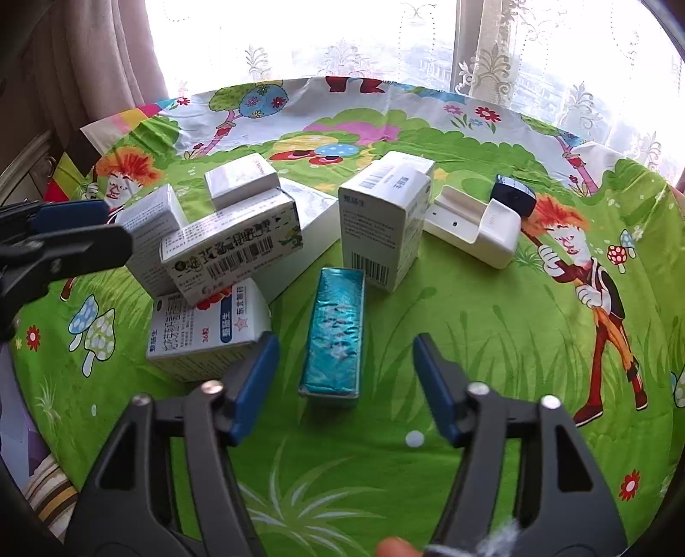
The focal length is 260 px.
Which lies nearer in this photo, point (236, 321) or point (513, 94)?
point (236, 321)

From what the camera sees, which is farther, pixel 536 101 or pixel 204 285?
pixel 536 101

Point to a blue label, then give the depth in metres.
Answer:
[226,319], 0.119 metres

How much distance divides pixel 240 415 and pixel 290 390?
0.229 feet

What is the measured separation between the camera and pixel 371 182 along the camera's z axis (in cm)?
13.4

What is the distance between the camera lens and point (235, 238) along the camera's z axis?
116 mm

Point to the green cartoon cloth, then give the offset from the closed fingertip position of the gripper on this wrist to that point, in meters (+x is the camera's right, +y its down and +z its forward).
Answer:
(470, 326), offset (0.079, 0.002, 0.024)

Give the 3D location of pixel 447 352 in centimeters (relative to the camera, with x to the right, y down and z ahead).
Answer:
(6.1, 5.1, 14.3)

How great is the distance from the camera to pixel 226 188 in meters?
0.129

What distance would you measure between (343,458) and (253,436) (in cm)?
5.0

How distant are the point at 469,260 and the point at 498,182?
104 mm

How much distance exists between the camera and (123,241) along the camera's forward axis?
0.268ft

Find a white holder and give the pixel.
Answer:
[474,229]

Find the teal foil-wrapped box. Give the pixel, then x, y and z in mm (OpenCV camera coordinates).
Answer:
(336, 332), at (-5, 31, 122)

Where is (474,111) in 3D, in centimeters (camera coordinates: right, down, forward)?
(20.9, -25.3, 33.7)

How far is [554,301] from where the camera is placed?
0.522 feet

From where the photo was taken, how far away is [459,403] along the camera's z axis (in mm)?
69

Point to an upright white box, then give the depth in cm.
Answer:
[382,223], 13.4 cm

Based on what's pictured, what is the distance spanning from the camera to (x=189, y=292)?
0.115m

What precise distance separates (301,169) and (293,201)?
175 millimetres

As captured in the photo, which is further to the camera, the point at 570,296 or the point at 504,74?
the point at 504,74

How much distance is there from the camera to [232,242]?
0.381ft

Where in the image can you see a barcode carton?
(233, 250)
